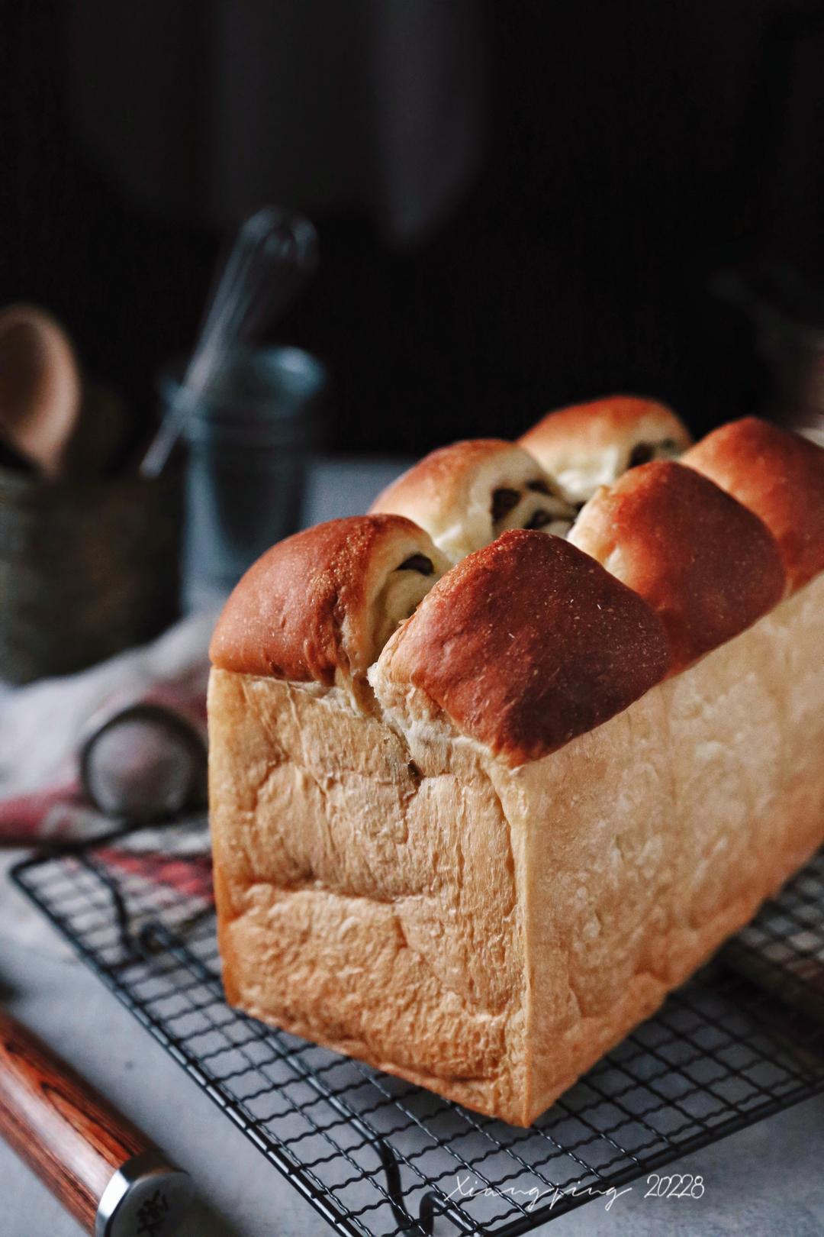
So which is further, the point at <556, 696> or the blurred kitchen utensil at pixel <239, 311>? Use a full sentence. Looking at the point at <556, 696> and the blurred kitchen utensil at pixel <239, 311>, the one further back is the blurred kitchen utensil at pixel <239, 311>.
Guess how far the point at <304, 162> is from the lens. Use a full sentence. The camera's distance to the point at <304, 162> comes out to 117.0 centimeters.
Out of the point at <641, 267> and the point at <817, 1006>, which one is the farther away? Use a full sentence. Ranking the point at <641, 267> and the point at <817, 1006> by depth, the farther comes out as the point at <641, 267>.
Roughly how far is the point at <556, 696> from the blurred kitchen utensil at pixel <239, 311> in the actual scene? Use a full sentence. The blurred kitchen utensil at pixel <239, 311> lies at a distance from the point at <556, 696> of about 50.5 centimeters.
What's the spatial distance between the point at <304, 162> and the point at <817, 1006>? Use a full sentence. The point at <304, 162> and the point at <817, 1006> sit about 64.2 centimeters from each other.
